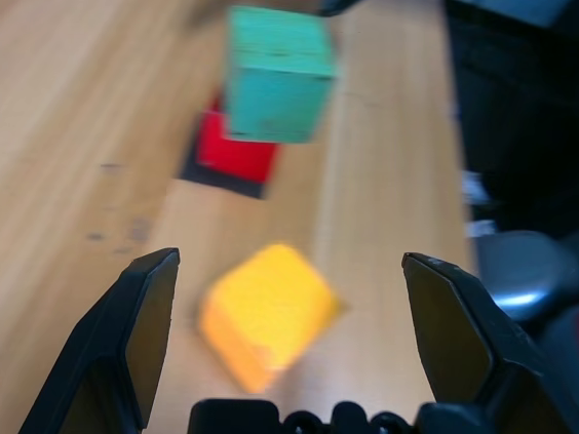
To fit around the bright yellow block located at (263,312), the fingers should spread 53 mm.
